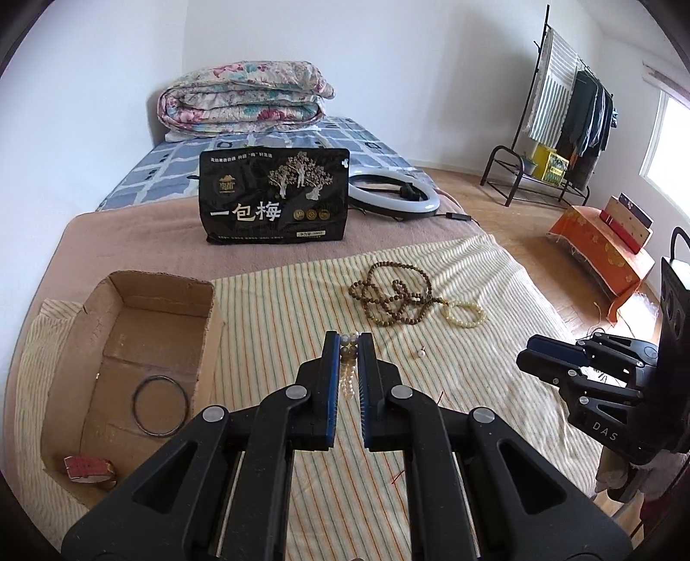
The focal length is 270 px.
Q1. What depth does the camera see the spot at (245, 191) at (inches)? Round it. Format: JSON
A1. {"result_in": 15}

Q2. What depth would a depth sensor at the camera report for the spot at (216, 99) (inches)? Round it. Format: JSON
A2. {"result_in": 31}

Q3. Assess if the spot at (515, 274) is at a larger distance from the camera than the spot at (251, 123). Format: JSON
A3. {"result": false}

Q4. How far does the camera sit from the spot at (342, 156) (inches)? Round it. Format: JSON
A4. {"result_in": 15}

Q5. How far is the spot at (497, 103) away from the spot at (515, 274) (inches)? Round it. Format: JSON
A5. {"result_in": 78}

Q6. Tell me how far into the scene the spot at (225, 90) sits, measured from the camera. [inches] Round it. Format: JSON
A6. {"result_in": 30}

Q7. what is distance between the spot at (245, 191) and the spot at (342, 156)
[inches] Round it. Format: JSON
A7. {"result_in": 6}

